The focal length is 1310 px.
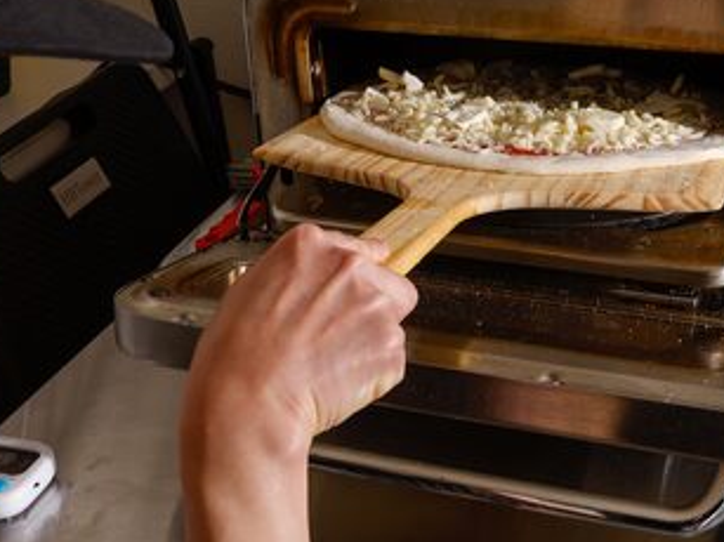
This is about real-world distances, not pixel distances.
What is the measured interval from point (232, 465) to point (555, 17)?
1.36 ft

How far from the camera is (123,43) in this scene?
732 millimetres

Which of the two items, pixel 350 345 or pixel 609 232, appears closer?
pixel 350 345

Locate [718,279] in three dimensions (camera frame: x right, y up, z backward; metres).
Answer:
(0.25, -0.01, -0.90)

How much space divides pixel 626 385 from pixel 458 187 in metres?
0.20

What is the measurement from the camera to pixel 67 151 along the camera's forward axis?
55.1 inches

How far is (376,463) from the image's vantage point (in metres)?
0.99

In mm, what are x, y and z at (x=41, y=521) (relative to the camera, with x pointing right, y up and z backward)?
(-234, -185, -979)

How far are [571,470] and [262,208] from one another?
0.33m

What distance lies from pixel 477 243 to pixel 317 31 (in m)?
0.24

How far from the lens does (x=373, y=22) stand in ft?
3.34

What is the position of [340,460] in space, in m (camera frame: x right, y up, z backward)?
(-0.02, -0.14, -1.00)

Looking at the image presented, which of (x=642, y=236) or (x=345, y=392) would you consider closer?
(x=345, y=392)

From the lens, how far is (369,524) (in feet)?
3.16

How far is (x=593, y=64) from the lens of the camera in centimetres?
112

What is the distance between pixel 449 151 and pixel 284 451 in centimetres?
29

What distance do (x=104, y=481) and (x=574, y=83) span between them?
501 millimetres

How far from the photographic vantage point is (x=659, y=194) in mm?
922

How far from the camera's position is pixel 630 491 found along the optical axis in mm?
952

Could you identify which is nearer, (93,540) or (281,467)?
(281,467)

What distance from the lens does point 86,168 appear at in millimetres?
1407
